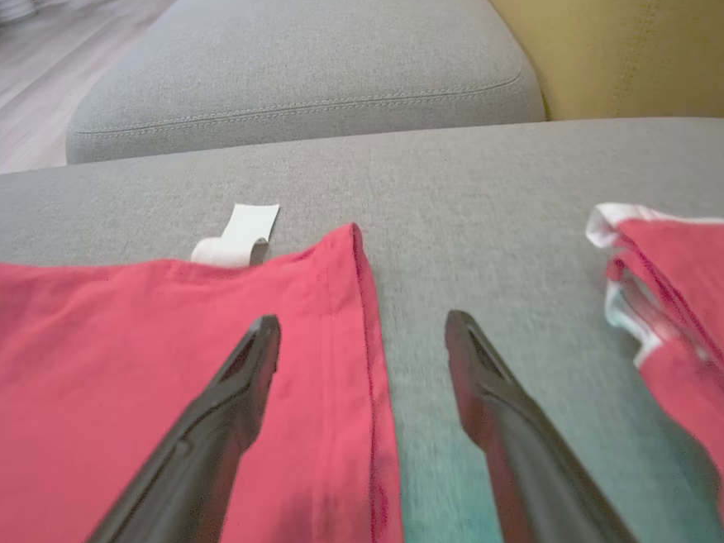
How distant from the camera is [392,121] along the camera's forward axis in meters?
0.417

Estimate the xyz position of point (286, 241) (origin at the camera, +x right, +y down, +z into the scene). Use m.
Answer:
(-0.037, -0.014, 0.200)

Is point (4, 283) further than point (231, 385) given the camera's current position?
Yes

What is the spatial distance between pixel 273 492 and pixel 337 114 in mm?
376

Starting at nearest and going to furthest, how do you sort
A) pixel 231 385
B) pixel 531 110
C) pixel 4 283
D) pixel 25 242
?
pixel 231 385 < pixel 4 283 < pixel 25 242 < pixel 531 110

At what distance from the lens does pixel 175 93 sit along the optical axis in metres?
0.440

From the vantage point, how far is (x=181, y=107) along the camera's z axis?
431mm

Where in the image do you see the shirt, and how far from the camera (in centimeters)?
(33, 377), 15.1 centimeters

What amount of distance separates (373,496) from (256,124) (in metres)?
0.393

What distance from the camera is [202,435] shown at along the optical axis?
7.0 cm

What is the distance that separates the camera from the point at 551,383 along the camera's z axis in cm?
13.7

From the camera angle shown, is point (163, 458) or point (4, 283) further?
point (4, 283)

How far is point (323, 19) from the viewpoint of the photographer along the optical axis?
0.506m

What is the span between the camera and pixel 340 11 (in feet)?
1.701

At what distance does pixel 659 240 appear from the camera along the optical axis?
13.2 cm

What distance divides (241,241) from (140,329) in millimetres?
60

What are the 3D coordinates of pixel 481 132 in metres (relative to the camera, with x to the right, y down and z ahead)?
(0.078, -0.091, 0.273)

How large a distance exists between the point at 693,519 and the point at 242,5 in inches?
27.77
